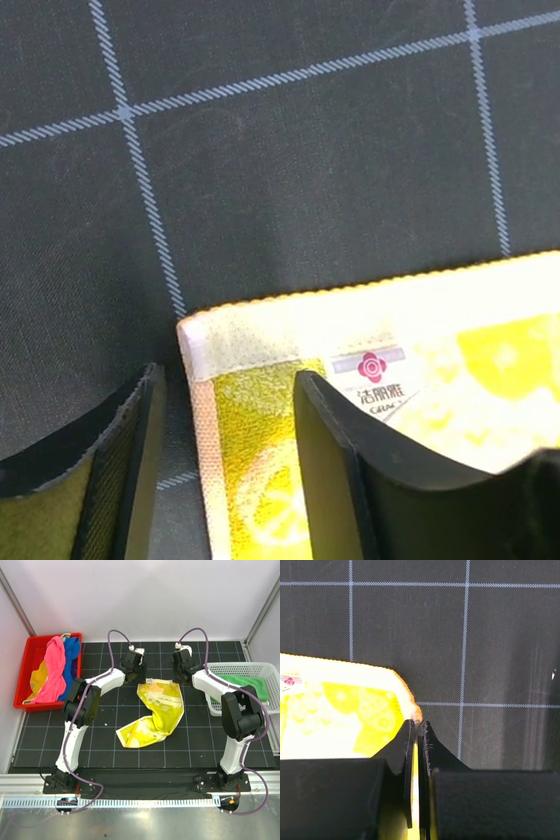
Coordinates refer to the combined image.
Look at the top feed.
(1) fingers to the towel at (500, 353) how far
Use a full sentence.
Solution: The towel at (500, 353) sits 9.3 cm from the gripper's fingertips.
